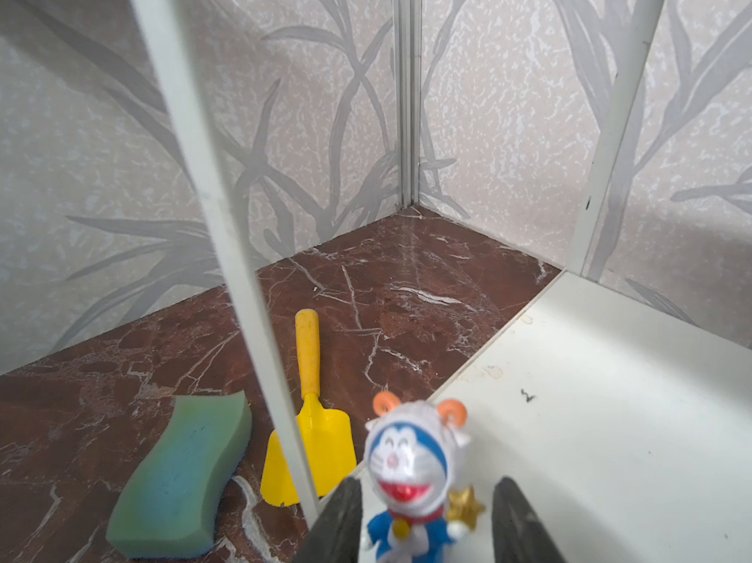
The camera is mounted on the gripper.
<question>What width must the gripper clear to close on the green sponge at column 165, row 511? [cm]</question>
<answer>roughly 6.3 centimetres</answer>
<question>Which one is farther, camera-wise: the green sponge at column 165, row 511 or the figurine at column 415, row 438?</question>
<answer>The green sponge is farther.</answer>
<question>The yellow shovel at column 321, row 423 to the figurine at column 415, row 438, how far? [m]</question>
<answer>Roughly 0.260 metres in a straight line.</answer>
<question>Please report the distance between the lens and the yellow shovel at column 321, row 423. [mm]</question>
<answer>I'd estimate 336 millimetres.</answer>
